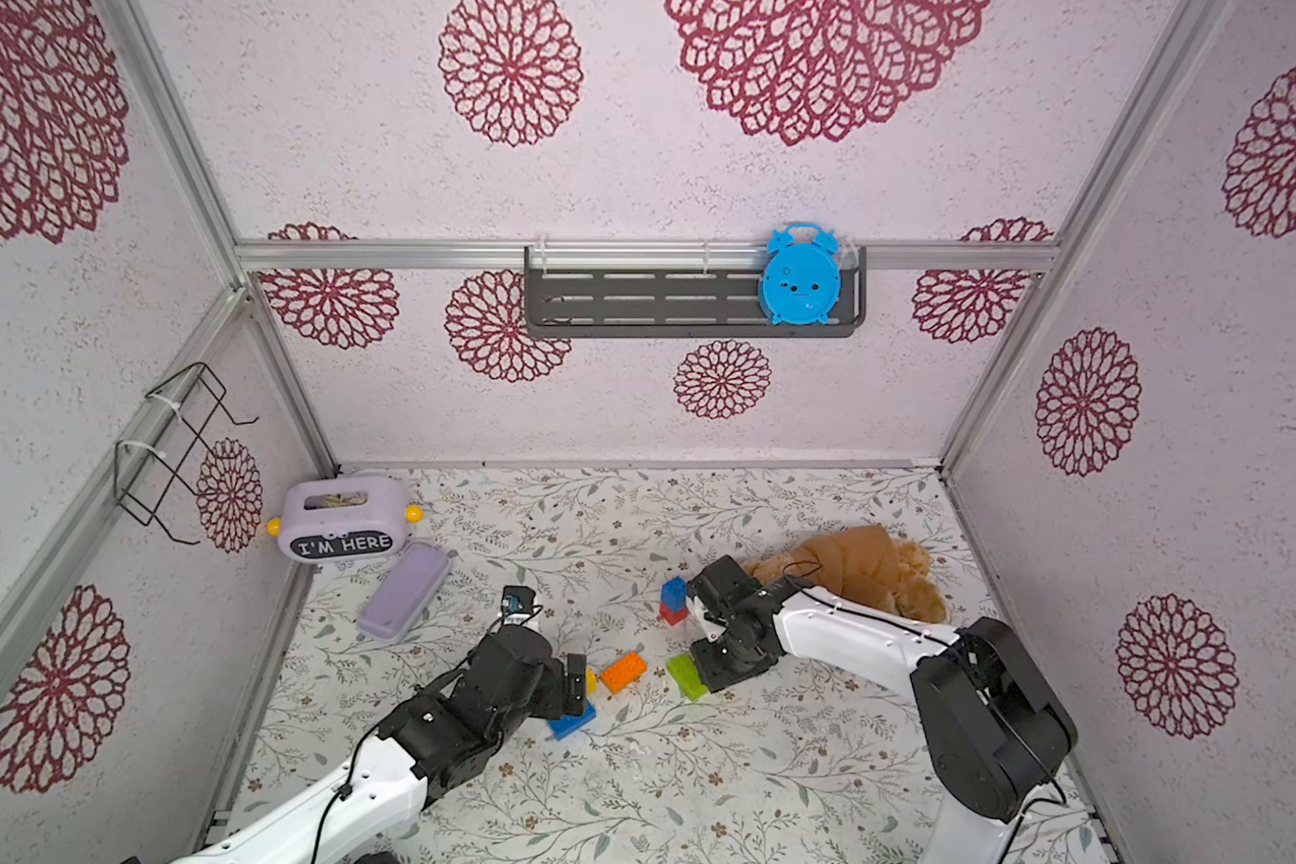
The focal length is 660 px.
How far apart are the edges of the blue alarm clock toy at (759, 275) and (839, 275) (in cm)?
11.0
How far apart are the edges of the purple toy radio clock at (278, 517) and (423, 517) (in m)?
0.230
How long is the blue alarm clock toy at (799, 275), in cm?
16.4
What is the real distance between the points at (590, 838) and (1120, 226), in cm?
106.4
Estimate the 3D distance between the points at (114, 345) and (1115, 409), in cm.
125.1
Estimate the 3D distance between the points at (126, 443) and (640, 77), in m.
0.737
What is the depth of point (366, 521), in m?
1.040
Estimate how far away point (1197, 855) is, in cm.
76.8
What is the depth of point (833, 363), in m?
1.118
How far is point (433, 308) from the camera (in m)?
1.033
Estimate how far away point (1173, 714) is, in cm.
79.8
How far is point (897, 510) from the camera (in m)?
1.180
